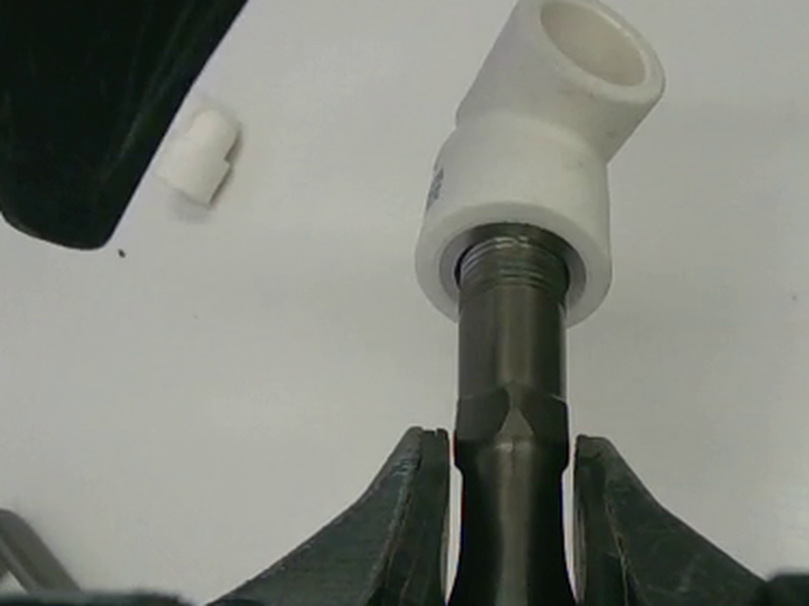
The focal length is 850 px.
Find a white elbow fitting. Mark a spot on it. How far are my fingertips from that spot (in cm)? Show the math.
Where the fingertips would meet: at (512, 453), depth ≈ 14.9 cm
White elbow fitting: at (569, 74), depth ≈ 16.6 cm
Forward = object depth - fingertip depth = 16.6 - 14.9 = 1.7 cm
Right of the fingertips ≈ 1.1 cm
Down from the fingertips ≈ -7.2 cm
Distance = sqrt(forward^2 + right^2 + down^2) = sqrt(1.7^2 + 1.1^2 + (-7.2)^2) = 7.5 cm
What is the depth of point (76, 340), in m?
0.54
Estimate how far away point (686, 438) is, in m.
0.37
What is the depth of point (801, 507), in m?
0.34
